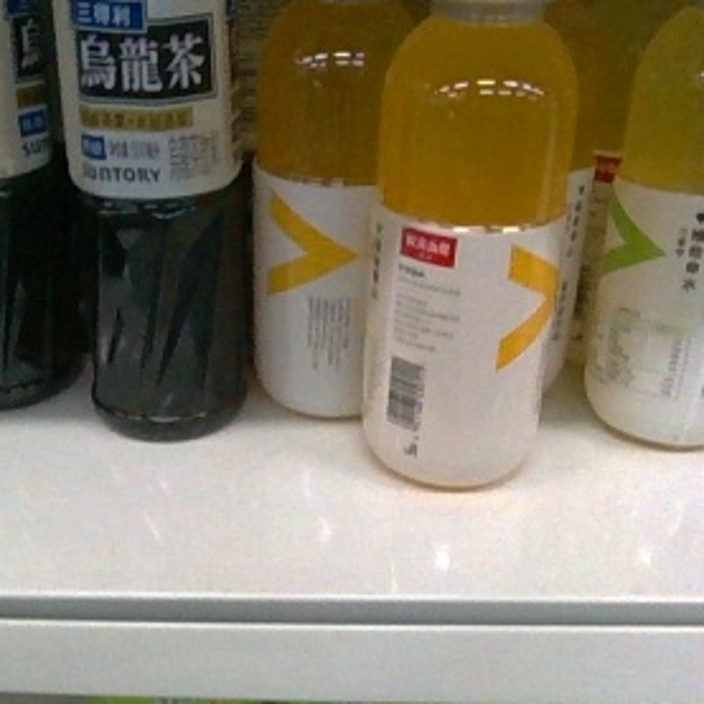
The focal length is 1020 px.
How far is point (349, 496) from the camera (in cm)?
37.7
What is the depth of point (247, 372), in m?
0.450
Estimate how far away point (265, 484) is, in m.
0.384
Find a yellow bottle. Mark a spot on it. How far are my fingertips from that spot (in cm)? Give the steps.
Where the fingertips would meet: pixel (360, 638), depth ≈ 10.1 cm
Yellow bottle: pixel (481, 102), depth ≈ 31.4 cm
Ahead = object depth − fingertip depth = 31.4 − 10.1 = 21.3 cm
Right of the fingertips ≈ 5.7 cm
Down from the fingertips ≈ -11.8 cm
Distance = √(ahead² + right² + down²) = √(21.3² + 5.7² + (-11.8)²) = 25.0 cm
